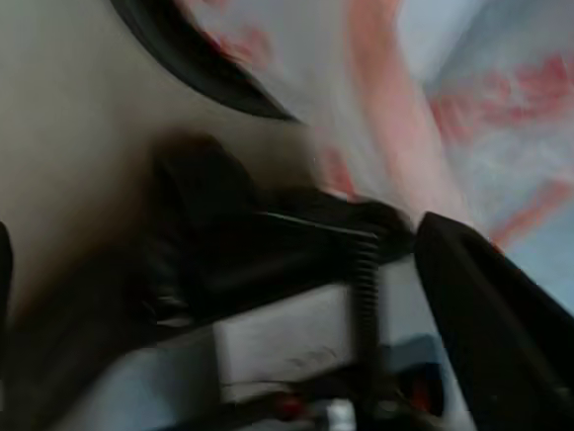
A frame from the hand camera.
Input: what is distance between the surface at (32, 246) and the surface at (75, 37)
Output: I'd say 210 mm.
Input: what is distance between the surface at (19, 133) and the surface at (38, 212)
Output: I'd say 84 mm.
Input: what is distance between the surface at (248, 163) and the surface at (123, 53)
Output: I'd say 182 mm.
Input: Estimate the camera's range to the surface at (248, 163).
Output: Roughly 672 mm.
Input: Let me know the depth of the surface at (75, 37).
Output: It's 519 mm away.
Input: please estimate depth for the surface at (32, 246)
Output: Depth: 600 mm.
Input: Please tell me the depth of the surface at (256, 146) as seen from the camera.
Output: The surface at (256, 146) sits about 667 mm away.
